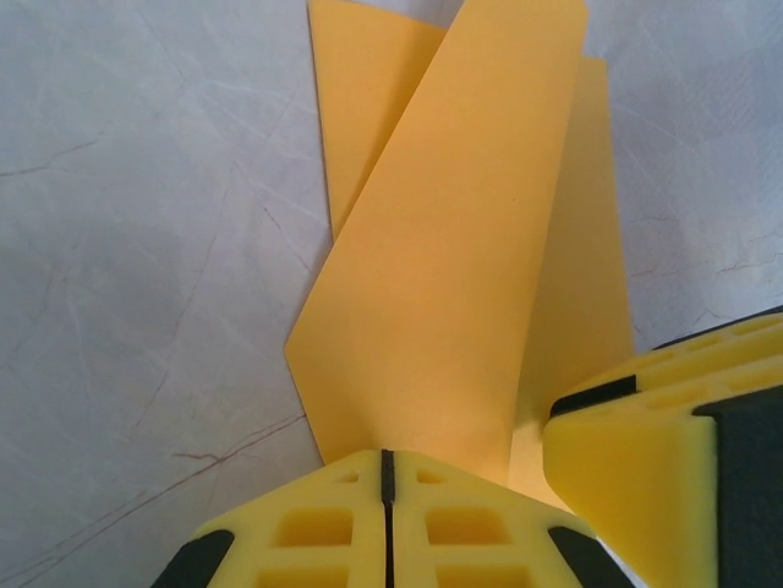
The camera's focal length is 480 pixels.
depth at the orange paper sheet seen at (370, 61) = 9.7 cm.
